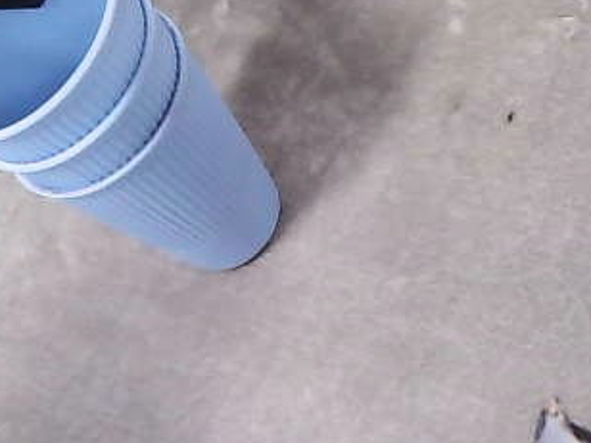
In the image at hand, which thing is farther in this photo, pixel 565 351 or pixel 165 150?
pixel 565 351

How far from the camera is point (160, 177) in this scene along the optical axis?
30.0 cm

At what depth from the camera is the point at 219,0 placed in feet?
1.54

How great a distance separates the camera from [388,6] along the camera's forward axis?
1.396ft

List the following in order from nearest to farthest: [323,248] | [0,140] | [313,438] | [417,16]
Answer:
1. [0,140]
2. [313,438]
3. [323,248]
4. [417,16]

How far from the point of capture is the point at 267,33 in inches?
17.62

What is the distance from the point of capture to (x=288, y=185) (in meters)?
0.41

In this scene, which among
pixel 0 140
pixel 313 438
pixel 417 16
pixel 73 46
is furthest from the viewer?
pixel 417 16

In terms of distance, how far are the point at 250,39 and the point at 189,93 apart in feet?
0.55

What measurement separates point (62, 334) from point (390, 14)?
224 millimetres

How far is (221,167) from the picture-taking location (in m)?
0.33

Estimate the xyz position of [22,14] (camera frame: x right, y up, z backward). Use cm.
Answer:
(-9.9, 7.5, -31.2)

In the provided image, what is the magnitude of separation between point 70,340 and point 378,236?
16.3 centimetres

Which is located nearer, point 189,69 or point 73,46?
point 189,69

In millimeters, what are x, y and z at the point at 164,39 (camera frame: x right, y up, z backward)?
(-42, 59, -280)

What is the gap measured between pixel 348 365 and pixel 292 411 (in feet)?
0.10

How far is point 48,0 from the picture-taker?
31.4 centimetres

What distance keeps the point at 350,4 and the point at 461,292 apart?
162 mm

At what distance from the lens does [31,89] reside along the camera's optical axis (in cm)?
32.4

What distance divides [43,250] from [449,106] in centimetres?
22.0

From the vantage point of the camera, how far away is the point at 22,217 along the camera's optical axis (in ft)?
1.52

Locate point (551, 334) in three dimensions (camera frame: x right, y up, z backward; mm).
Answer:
(97, -43, -336)

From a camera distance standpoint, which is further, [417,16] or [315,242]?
[417,16]
